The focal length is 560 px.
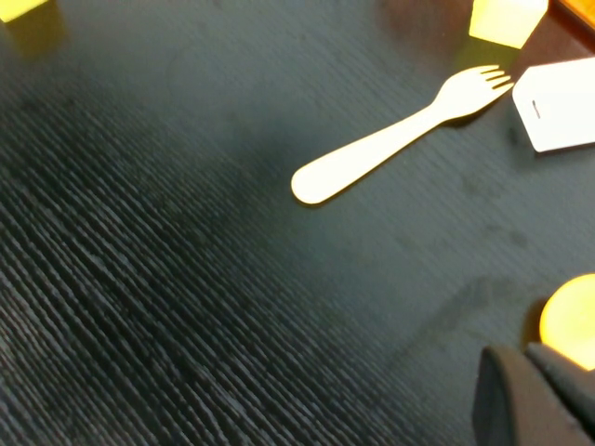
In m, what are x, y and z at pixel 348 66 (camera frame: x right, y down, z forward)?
(0.034, -0.109, 0.363)

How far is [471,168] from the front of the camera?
0.347 meters

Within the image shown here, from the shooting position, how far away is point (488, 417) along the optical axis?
10.9cm

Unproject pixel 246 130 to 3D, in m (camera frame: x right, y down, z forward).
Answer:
(-0.029, -0.063, 0.337)

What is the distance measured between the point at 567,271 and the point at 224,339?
0.200 metres

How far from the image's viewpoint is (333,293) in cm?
30.7

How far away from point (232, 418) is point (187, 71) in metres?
0.206

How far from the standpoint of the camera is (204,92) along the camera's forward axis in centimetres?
34.3

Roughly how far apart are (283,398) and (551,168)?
0.713ft

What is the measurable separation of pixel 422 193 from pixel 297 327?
0.112 metres

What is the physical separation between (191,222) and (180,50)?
0.380 feet

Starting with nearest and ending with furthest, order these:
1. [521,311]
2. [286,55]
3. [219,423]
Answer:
[219,423], [521,311], [286,55]

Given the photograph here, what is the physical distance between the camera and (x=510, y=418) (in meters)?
0.092

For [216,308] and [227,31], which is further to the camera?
[227,31]

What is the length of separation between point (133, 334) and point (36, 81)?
16.2 cm

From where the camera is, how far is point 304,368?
291mm

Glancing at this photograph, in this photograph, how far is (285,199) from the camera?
32.3 cm

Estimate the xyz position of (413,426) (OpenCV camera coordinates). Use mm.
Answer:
(59, 97, 287)

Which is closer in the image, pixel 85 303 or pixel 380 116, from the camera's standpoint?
pixel 85 303

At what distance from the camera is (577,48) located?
0.393 meters

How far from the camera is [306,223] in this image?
0.320 meters

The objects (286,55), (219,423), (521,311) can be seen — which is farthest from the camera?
(286,55)
